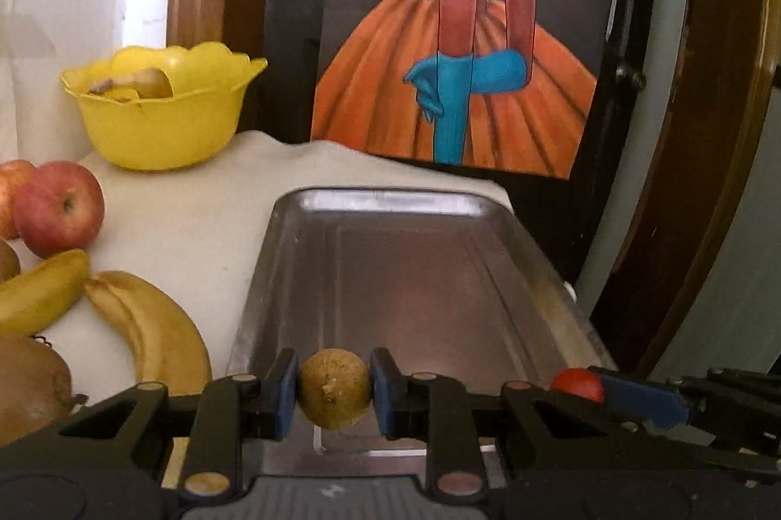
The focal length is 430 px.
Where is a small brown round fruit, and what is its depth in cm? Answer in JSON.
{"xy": [332, 377], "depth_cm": 12.2}
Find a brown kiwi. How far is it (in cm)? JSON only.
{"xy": [16, 387], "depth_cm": 12.8}
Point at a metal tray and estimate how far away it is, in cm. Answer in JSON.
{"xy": [442, 280], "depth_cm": 29.7}
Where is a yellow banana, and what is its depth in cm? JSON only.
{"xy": [26, 303], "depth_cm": 19.5}
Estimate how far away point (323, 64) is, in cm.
72.5
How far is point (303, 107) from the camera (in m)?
0.77
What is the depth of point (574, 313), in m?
0.25
